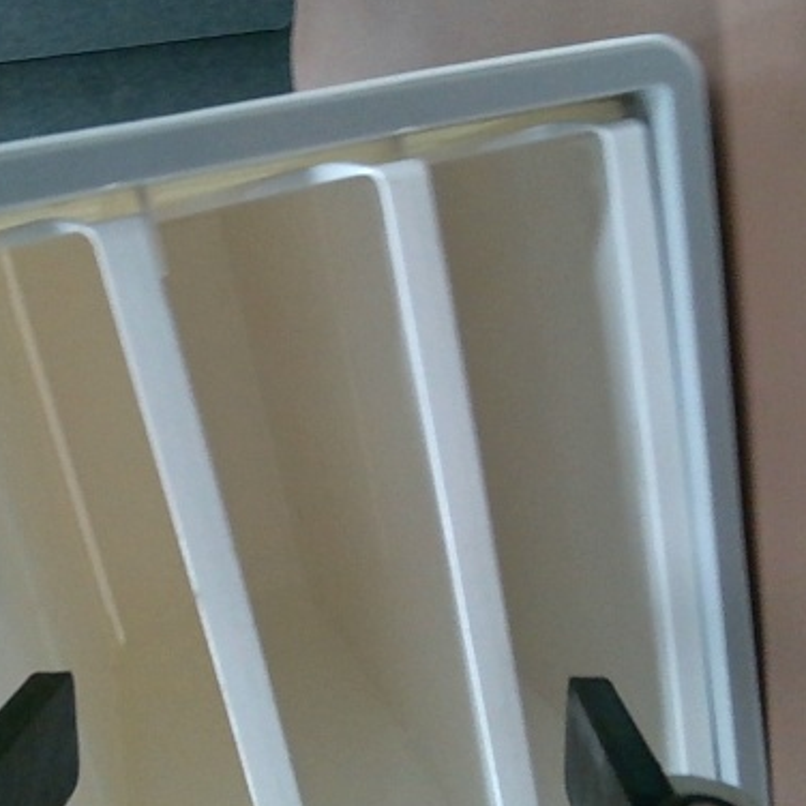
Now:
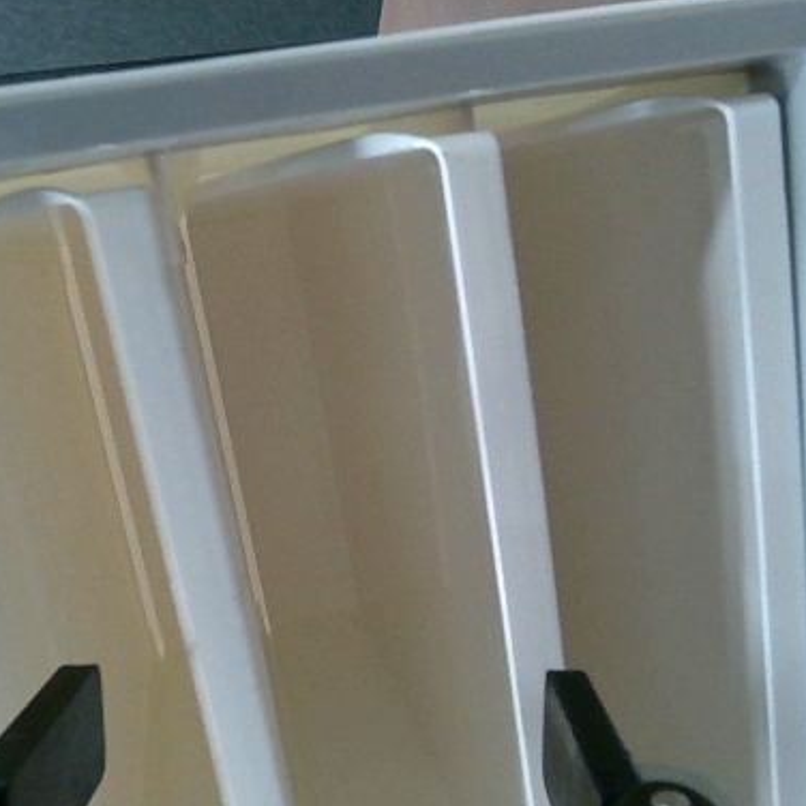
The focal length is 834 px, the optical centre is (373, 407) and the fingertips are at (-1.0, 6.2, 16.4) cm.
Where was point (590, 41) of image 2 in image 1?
[494, 84]
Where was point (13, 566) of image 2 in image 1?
[10, 552]
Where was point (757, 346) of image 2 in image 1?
[640, 322]
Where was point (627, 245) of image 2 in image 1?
[532, 241]
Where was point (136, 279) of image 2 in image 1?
[140, 293]
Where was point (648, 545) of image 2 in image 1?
[562, 494]
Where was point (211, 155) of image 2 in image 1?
[186, 183]
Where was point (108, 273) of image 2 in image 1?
[114, 288]
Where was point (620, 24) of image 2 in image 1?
[517, 69]
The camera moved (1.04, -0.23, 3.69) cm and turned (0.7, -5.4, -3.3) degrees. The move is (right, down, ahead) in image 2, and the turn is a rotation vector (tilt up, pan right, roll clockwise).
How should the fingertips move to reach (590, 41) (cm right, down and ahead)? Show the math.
Same point in image 1: (494, 84)
Lens distortion: small
Corrected for the turn = (494, 84) rotated by (-0.7, 5.4, 3.3) degrees = (593, 99)
Shift in y = 99 − 41 = 58 px
Pixels from centre = 99 − 407 = -308 px
Depth = (focal length × move down − pixels from centre × move ahead) / shift = (834 × (-0.23) − (-308) × 3.69) / 58 = (-191.82 − (-1136.52)) / 58 = 944.7 / 58 = 16.3 cm
Right of the camera = (x − centre x) × depth / focal length = (590 − 373) × 16.3 / 834 = 4.2 cm
Down from the camera = (y − centre y) × depth / focal length = (41 − 407) × 16.3 / 834 = -7.2 cm
Offset = (right, down, depth) − fingertips = (4.2, -7.2, 16.3) − (-1.0, 6.2, 16.4) = (5.2, -13.4, -0.1) cm
Between the fingers? no
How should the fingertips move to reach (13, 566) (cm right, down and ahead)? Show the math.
Same point in image 1: (10, 552)
Lens distortion: small
Corrected for the turn = (10, 552) rotated by (-0.7, 5.4, 3.3) degrees = (92, 539)
Shift in x = 92 − 13 = 79 px
Pixels from centre = 92 − 373 = -281 px
Depth = (focal length × move right − pixels from centre × move ahead) / shift = (834 × 1.04 − (-281) × 3.69) / 79 = (867.36 − (-1036.89)) / 79 = 1904.25 / 79 = 24.1 cm
Right of the camera = (x − centre x) × depth / focal length = (13 − 373) × 24.1 / 834 = -10.4 cm
Down from the camera = (y − centre y) × depth / focal length = (566 − 407) × 24.1 / 834 = 4.6 cm
Offset = (right, down, depth) − fingertips = (-10.4, 4.6, 24.1) − (-1.0, 6.2, 16.4) = (-9.4, -1.6, 7.7) cm
Between the fingers? no
